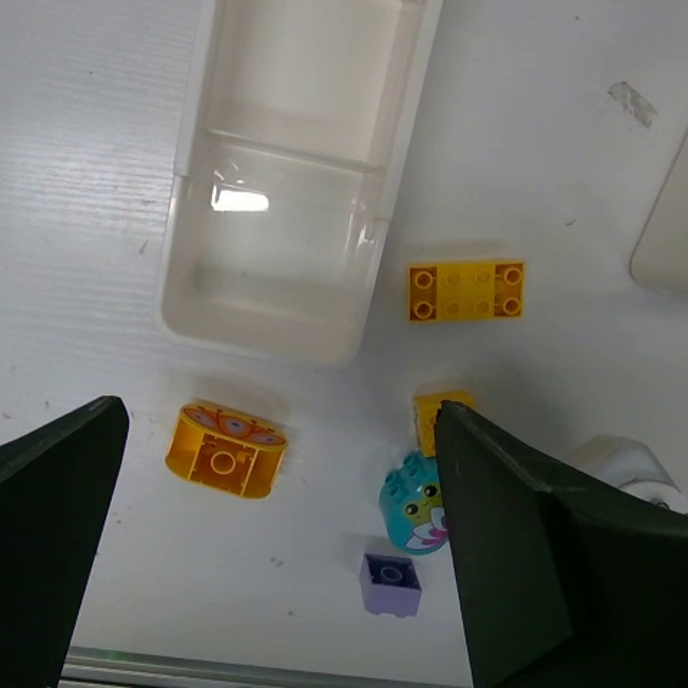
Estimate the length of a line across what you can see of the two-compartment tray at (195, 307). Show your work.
Real span ≈ 9.8 cm
Edge pixels: (177, 145), (399, 188)
Apparent span = √((399 - 177)² + (188 - 145)²) = 226 px
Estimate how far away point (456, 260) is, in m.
0.315
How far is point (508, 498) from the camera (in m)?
0.091
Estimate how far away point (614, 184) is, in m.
0.306
